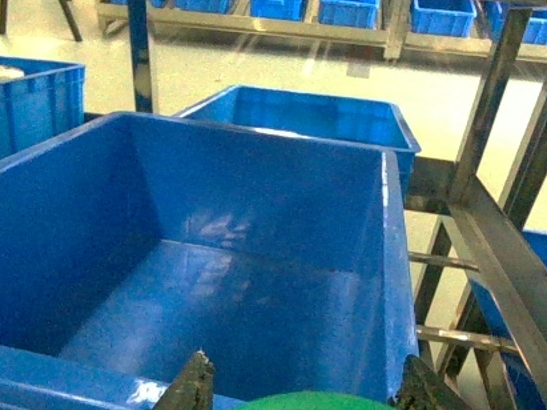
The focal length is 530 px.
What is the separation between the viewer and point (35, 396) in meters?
0.216

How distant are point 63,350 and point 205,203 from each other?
0.897ft

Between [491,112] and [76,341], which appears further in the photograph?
[491,112]

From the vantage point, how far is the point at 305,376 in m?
0.503

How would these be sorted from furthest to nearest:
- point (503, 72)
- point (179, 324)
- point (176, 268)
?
1. point (503, 72)
2. point (176, 268)
3. point (179, 324)

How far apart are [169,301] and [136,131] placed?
0.748 feet

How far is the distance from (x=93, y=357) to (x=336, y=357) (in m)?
0.239

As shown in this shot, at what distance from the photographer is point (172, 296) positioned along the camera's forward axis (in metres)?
0.609

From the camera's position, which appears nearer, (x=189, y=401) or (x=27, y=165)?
(x=189, y=401)

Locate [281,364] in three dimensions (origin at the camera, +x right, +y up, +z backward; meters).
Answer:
(0.008, -0.158, -0.518)

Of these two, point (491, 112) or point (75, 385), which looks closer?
point (75, 385)

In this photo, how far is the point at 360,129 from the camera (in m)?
1.064

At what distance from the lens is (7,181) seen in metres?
0.454

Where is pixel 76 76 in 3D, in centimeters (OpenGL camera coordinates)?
(-39.3, 25.5, -106.8)

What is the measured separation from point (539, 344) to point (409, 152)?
0.900 feet

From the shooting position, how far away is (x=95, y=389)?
0.218m

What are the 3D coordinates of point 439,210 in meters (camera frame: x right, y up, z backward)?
(0.326, -0.013, -1.062)

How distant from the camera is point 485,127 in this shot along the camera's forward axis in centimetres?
99.8

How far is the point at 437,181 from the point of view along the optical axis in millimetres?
1078

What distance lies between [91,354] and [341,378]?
0.797 ft

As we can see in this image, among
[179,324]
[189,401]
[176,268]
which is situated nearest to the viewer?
[189,401]

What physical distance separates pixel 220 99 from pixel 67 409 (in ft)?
2.513

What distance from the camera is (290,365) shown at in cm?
51.7
